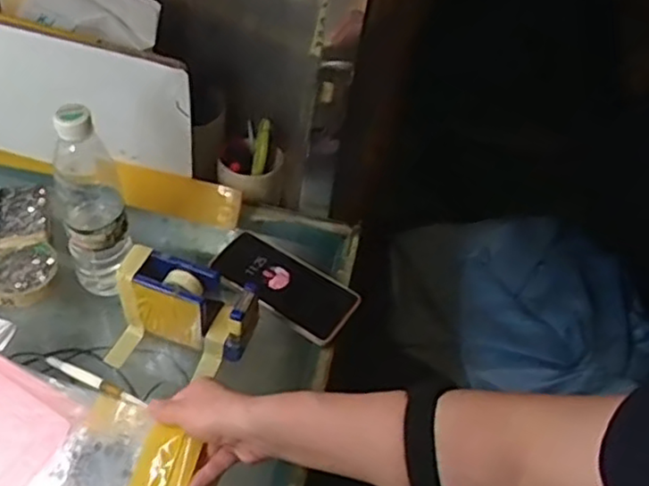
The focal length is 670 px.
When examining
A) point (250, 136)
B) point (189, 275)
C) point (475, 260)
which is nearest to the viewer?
point (189, 275)

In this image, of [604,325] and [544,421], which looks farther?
[604,325]

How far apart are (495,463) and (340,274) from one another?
15.58 inches

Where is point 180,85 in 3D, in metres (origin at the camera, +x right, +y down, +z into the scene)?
(-0.154, -0.170, 0.708)

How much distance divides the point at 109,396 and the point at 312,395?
0.225m

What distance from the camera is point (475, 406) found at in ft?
1.440

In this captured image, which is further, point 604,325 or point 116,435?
point 604,325

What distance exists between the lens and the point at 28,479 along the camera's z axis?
0.569 meters

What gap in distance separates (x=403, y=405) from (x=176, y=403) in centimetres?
19.8

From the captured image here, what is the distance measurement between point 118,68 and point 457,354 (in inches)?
25.71

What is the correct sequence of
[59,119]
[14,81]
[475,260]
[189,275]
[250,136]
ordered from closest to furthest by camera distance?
[59,119] → [189,275] → [14,81] → [250,136] → [475,260]

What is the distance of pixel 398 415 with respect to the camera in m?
0.474

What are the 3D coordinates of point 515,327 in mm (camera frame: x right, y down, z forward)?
(293, 131, 1073)

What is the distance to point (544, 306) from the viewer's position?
109.1 centimetres

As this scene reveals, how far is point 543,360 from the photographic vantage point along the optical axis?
1030 mm

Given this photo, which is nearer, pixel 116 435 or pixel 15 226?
pixel 116 435

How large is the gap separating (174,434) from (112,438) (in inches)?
2.44

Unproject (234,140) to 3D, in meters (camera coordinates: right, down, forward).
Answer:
(-0.119, -0.134, 0.872)

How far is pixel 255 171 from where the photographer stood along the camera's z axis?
2.776 ft

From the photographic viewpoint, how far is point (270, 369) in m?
0.844

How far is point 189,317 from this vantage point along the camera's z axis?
0.658 meters

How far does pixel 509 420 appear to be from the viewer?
0.421 meters

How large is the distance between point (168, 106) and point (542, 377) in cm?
66.8
